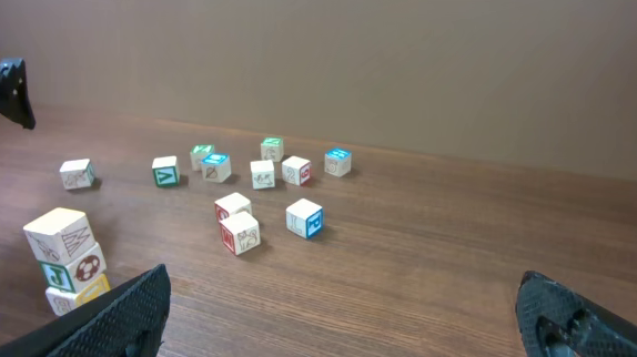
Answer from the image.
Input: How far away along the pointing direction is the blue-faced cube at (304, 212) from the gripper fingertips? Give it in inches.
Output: Still 10.6 in.
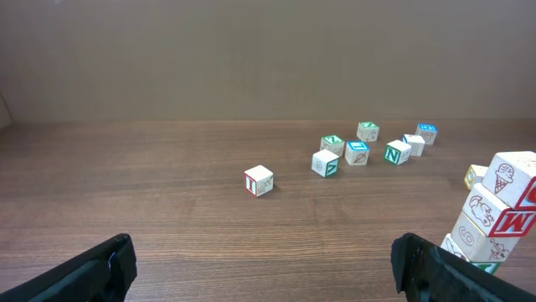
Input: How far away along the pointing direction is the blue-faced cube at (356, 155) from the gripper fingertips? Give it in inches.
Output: Still 13.2 in.
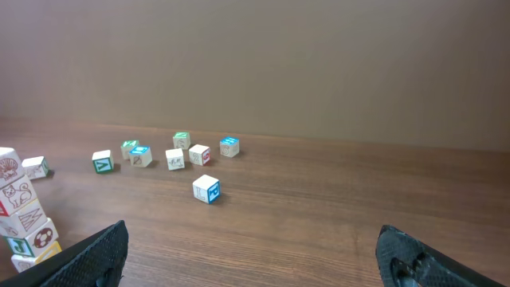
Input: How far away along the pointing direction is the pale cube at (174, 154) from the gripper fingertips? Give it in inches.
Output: Still 14.4 in.
